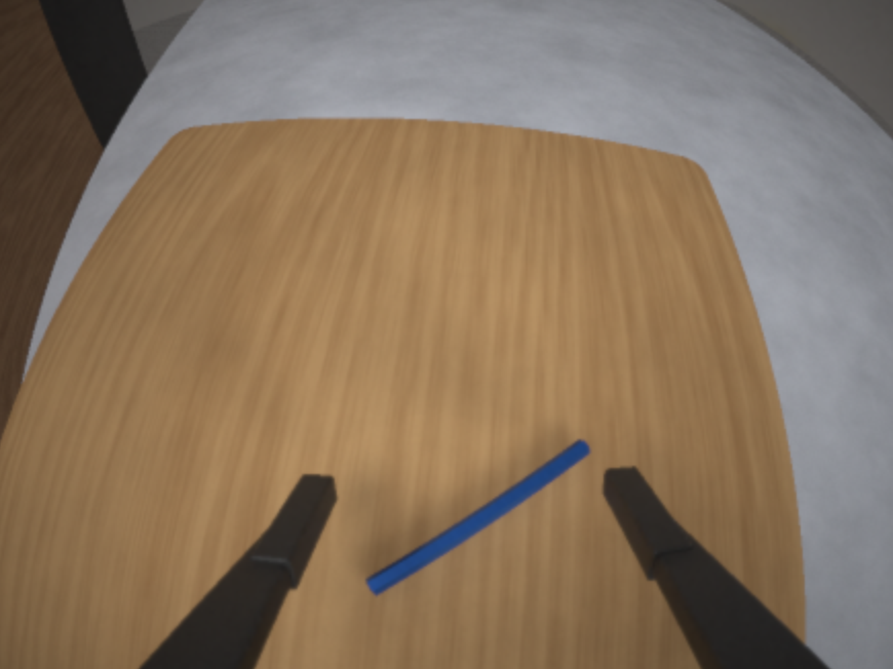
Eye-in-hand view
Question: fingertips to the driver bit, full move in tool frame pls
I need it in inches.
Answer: 0.1 right, 0.6 down and 0.3 forward

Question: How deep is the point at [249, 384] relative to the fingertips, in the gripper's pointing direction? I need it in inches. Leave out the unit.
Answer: 1.6

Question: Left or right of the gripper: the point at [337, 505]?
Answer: left

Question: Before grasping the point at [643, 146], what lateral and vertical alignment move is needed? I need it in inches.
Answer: 4.2 right and 5.0 up

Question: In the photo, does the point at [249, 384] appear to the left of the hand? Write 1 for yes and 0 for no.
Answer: 1

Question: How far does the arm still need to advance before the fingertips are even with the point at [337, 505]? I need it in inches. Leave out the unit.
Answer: 0.6

